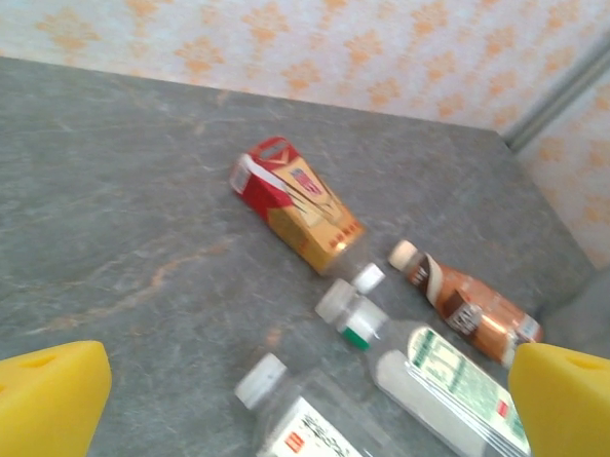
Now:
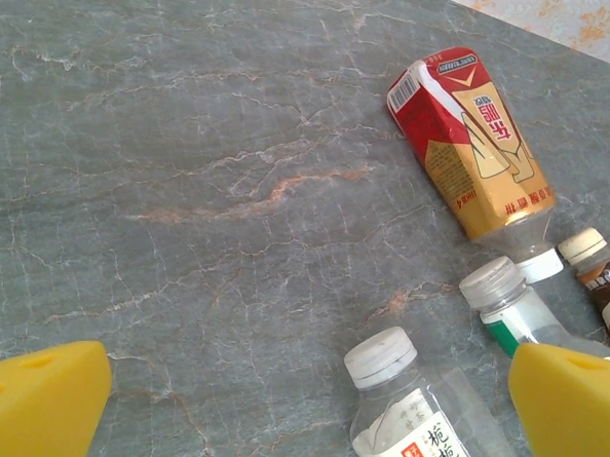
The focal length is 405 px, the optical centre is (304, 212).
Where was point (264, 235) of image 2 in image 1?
[152, 315]
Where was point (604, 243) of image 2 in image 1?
[415, 249]
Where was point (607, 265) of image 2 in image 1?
[419, 265]
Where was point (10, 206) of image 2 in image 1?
out of view
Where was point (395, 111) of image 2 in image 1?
[240, 192]
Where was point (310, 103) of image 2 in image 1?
[170, 202]
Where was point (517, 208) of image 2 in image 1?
[337, 242]
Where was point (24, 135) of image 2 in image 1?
out of view
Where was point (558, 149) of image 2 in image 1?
[375, 188]
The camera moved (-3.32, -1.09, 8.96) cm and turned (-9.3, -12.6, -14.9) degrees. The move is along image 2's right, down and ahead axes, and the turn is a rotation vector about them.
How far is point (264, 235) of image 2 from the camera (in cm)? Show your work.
Same point in image 1: (152, 315)
Lens distortion: small
With the camera's turn undone = (152, 315) rotated by (9.3, 12.6, 14.9) degrees = (237, 216)
Disparity in x = 237 - 264 = -27 px
Pixels from centre = 237 - 304 = -67 px
Depth = (focal length * move right - pixels from centre * move ahead) / disparity = (405 * (-3.32) - (-67) * 8.96) / (-27) = (-1344.6 - (-600.32)) / (-27) = -744.28 / (-27) = 27.6 cm
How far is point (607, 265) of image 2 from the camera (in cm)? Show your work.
Same point in image 1: (419, 265)
Lens distortion: small
With the camera's turn undone = (419, 265) rotated by (9.3, 12.6, 14.9) degrees = (509, 243)
Disparity in x = 509 - 607 = -98 px
Pixels from centre = 509 - 304 = 205 px
Depth = (focal length * move right - pixels from centre * move ahead) / disparity = (405 * (-3.32) - 205 * 8.96) / (-98) = (-1344.6 - 1836.8) / (-98) = -3181.4 / (-98) = 32.5 cm
